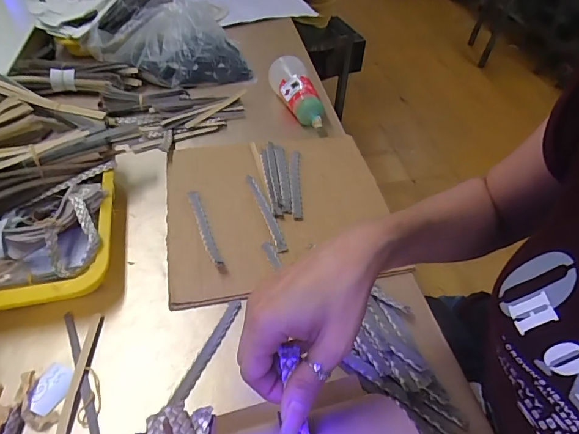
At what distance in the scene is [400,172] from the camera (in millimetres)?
1731

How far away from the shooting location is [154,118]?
2.070 feet

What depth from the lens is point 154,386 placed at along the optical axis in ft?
1.240

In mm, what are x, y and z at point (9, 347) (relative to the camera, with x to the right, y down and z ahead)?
(-281, 131, 399)

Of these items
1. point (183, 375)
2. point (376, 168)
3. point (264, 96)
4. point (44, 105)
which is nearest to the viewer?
point (183, 375)

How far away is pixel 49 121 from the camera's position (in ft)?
1.990

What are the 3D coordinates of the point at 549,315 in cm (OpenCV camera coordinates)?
(15.0, 5.7, 23.2)

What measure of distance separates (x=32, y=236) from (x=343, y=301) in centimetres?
36.5

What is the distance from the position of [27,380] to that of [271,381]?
25.4 cm

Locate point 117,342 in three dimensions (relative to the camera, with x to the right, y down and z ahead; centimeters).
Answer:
(-17.4, 12.6, 40.3)

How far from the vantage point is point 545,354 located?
0.235 metres

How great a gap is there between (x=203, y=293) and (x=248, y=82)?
1.509 feet

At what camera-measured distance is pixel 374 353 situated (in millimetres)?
382

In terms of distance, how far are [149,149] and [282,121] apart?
215mm

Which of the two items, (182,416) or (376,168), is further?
(376,168)

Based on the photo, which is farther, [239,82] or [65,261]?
[239,82]

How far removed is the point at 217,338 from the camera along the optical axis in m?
0.406

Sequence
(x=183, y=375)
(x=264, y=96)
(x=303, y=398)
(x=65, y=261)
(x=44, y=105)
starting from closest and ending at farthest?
(x=303, y=398)
(x=183, y=375)
(x=65, y=261)
(x=44, y=105)
(x=264, y=96)

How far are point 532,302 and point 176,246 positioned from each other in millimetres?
372

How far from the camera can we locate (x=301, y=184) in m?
0.555

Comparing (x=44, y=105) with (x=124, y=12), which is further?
(x=124, y=12)

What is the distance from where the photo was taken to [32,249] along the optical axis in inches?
17.51

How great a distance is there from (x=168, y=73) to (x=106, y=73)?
0.101 meters
